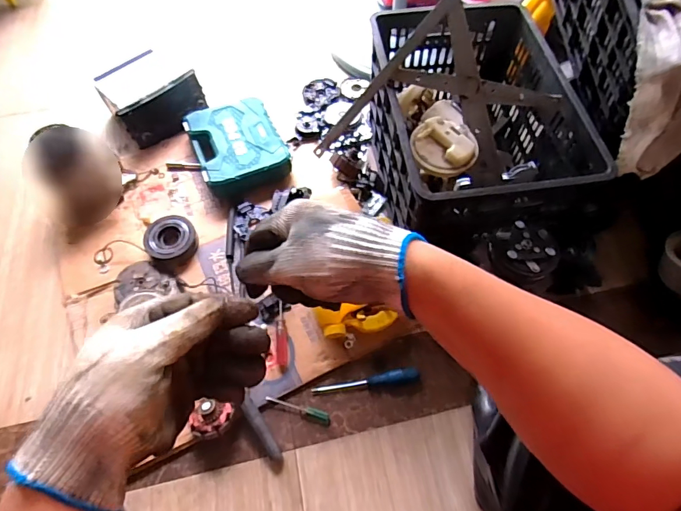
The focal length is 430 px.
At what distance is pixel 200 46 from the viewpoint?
128.0 centimetres

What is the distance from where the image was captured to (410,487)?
30.03 inches

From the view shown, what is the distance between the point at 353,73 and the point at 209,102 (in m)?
0.406

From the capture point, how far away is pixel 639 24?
0.640 meters

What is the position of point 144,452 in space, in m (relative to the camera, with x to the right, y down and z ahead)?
(-0.119, 0.119, 0.275)

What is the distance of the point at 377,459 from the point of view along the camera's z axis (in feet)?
2.552

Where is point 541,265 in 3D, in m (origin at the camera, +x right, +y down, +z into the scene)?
(0.344, 0.016, 0.729)

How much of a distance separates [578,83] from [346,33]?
0.823m

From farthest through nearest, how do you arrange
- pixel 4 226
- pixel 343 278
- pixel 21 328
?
pixel 4 226, pixel 21 328, pixel 343 278

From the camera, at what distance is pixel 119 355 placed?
265 mm

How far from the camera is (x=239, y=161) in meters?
0.992

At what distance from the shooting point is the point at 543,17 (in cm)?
105.2

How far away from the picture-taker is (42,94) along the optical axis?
4.140ft

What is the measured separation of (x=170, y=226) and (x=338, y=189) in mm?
385

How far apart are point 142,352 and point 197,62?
3.708ft

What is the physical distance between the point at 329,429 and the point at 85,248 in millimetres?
656

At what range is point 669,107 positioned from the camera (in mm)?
650

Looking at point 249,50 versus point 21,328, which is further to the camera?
point 249,50

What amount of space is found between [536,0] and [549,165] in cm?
48.5

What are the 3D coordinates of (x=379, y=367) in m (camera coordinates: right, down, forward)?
(0.077, 0.215, 0.852)

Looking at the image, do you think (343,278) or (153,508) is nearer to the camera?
(343,278)

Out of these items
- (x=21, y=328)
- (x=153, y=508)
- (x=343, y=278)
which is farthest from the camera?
(x=21, y=328)

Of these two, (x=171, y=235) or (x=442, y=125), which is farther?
(x=171, y=235)
